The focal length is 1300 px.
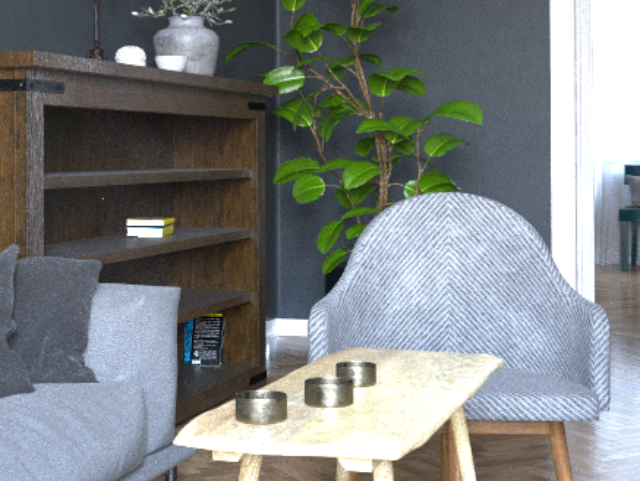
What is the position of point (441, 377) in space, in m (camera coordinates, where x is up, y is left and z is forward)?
(-0.22, -0.19, 2.12)

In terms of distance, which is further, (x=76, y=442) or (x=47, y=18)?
(x=47, y=18)

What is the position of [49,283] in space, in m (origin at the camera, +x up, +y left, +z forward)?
(-0.09, 0.60, 2.87)

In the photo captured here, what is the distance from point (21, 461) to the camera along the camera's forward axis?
236 centimetres

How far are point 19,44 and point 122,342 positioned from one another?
1.50 m

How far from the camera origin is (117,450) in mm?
2643

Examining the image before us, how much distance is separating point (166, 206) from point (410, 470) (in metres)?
1.76

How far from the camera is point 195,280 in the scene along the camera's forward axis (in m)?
5.15

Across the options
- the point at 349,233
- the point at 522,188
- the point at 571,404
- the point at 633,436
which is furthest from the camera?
the point at 522,188

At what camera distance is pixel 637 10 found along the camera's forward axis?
33.7 ft

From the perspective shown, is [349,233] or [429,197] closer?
[429,197]

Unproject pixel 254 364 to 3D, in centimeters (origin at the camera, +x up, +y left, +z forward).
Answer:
(-47, 26, 504)

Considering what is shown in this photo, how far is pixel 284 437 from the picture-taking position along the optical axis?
170 cm

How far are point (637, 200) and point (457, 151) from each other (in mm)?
4249

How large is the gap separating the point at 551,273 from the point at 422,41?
11.2ft

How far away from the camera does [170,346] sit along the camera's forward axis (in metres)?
3.02

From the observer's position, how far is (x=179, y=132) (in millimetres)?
5132

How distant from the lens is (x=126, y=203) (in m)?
4.75

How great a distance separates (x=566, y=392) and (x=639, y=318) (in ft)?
14.9

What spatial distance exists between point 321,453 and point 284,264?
4866 millimetres

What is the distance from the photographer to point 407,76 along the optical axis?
5.35m

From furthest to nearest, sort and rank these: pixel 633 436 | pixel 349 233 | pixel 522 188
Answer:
1. pixel 522 188
2. pixel 349 233
3. pixel 633 436

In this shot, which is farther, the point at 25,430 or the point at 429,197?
the point at 429,197
